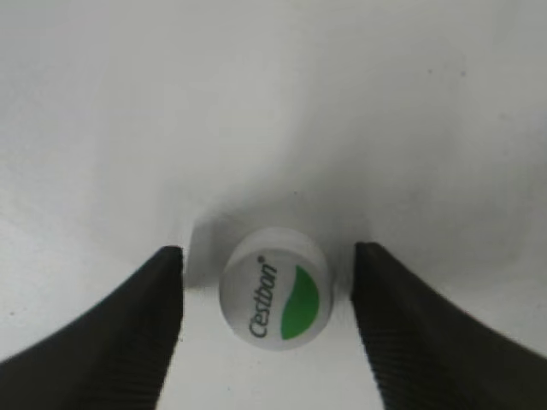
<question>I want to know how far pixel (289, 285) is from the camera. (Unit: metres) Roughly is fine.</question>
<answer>Approximately 0.11 m</answer>
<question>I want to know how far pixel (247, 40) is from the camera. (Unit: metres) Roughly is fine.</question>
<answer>Approximately 0.11 m</answer>
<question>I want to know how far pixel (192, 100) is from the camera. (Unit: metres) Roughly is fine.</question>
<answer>Approximately 0.11 m</answer>
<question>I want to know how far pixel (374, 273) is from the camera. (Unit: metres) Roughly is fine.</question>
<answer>Approximately 0.10 m</answer>
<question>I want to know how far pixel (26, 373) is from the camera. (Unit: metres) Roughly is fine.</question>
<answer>Approximately 0.06 m</answer>
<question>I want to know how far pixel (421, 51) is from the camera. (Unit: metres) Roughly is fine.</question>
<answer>Approximately 0.11 m</answer>
